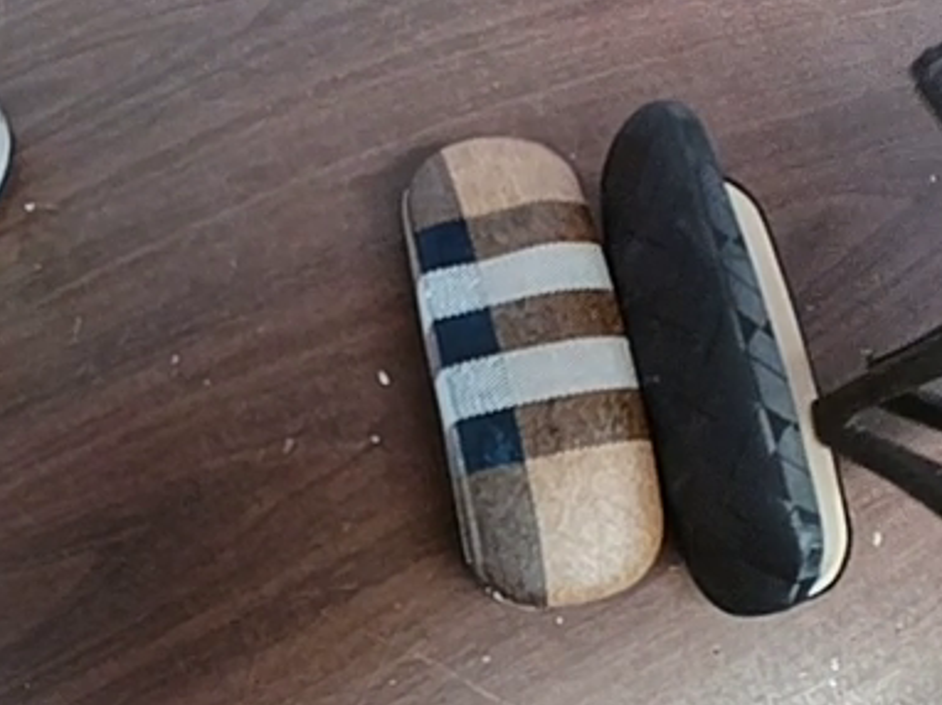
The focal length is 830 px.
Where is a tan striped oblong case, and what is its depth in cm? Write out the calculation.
Pixel: (528, 351)
Opposite edges: (436, 389), (627, 352)
Apparent size = √((627 - 436)² + (389 - 352)²) = 195 px
True size ≈ 6.0 cm
Depth = focal length × true size / apparent size = 830 × 6.0 / 195 = 25.5 cm
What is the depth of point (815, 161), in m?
0.30
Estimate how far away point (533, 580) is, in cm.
23.4
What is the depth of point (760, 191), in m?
0.30
